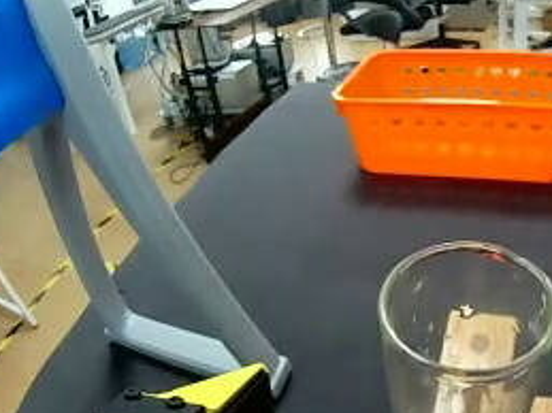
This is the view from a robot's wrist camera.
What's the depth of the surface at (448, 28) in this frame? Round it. approx. 3.4 meters
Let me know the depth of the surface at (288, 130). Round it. approx. 0.6 meters
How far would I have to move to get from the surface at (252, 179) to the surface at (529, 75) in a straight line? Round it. approx. 0.3 meters
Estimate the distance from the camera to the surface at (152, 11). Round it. approx. 2.9 meters
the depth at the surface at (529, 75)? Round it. approx. 0.4 meters
